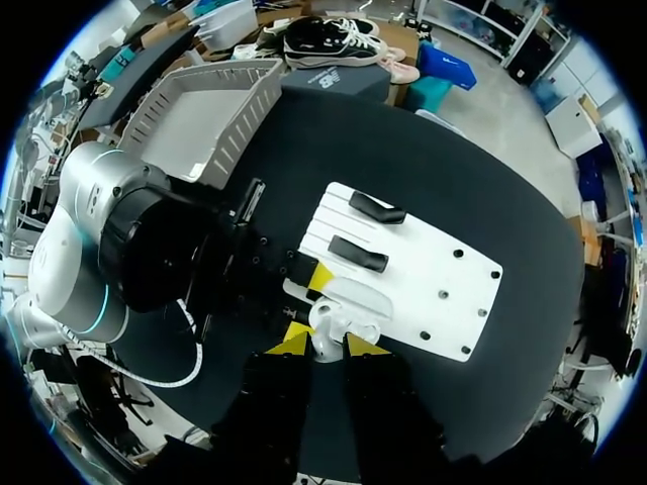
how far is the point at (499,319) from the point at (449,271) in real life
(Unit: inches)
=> 5.7 in
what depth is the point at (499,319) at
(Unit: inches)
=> 10.0 in
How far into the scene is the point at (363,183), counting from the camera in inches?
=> 11.1 in
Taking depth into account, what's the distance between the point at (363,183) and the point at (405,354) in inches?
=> 9.7 in
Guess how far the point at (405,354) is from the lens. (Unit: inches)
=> 10.3 in
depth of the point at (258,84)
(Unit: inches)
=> 8.7 in
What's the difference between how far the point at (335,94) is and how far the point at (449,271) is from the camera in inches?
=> 1.7 in
